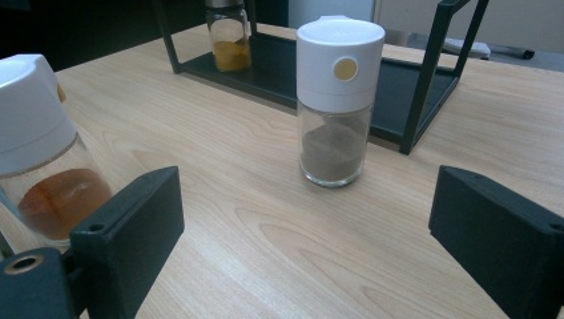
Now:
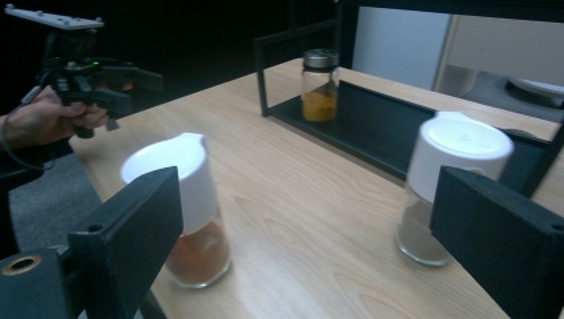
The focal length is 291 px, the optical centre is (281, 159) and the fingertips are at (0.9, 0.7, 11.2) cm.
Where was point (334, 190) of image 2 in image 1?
[243, 132]
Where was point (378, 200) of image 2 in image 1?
[288, 135]
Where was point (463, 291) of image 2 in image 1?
[365, 205]
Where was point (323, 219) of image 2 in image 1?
[229, 160]
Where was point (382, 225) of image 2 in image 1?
[290, 158]
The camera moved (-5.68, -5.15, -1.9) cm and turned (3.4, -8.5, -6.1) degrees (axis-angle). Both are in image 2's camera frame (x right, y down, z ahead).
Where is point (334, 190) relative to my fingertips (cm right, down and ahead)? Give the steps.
Same point in image 1: (243, 132)
Lens distortion: small
With the camera's turn undone = (243, 132) rotated by (-3.4, 8.5, 6.1) degrees = (289, 148)
Disparity in x = 289 - 334 = -45 px
Pixels from centre = 289 - 281 = 8 px
Depth = (focal length * move right - pixels from centre * move ahead) / disparity = (291 * (-5.68) - 8 * (-1.9)) / (-45) = (-1652.88 - (-15.2)) / (-45) = -1637.68 / (-45) = 36.4 cm
Right of the camera = (x - centre x) * depth / focal length = (334 - 281) * 36.4 / 291 = 6.6 cm
Down from the camera = (y - centre y) * depth / focal length = (190 - 159) * 36.4 / 291 = 3.9 cm
From the fingertips = (right, down, depth) - fingertips = (6.6, 3.9, 36.4) - (0.9, 0.7, 11.2) = (5.7, 3.2, 25.2) cm
Between the fingers? no
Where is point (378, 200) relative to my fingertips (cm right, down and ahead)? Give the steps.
Same point in image 1: (288, 135)
Lens distortion: small
With the camera's turn undone = (288, 135) rotated by (-3.4, 8.5, 6.1) degrees = (333, 155)
Disparity in x = 333 - 378 = -45 px
Pixels from centre = 333 - 281 = 52 px
Depth = (focal length * move right - pixels from centre * move ahead) / disparity = (291 * (-5.68) - 52 * (-1.9)) / (-45) = (-1652.88 - (-98.8)) / (-45) = -1554.08 / (-45) = 34.5 cm
Right of the camera = (x - centre x) * depth / focal length = (378 - 281) * 34.5 / 291 = 11.5 cm
Down from the camera = (y - centre y) * depth / focal length = (200 - 159) * 34.5 / 291 = 4.9 cm
From the fingertips = (right, down, depth) - fingertips = (11.5, 4.9, 34.5) - (0.9, 0.7, 11.2) = (10.6, 4.2, 23.3) cm
Between the fingers? no
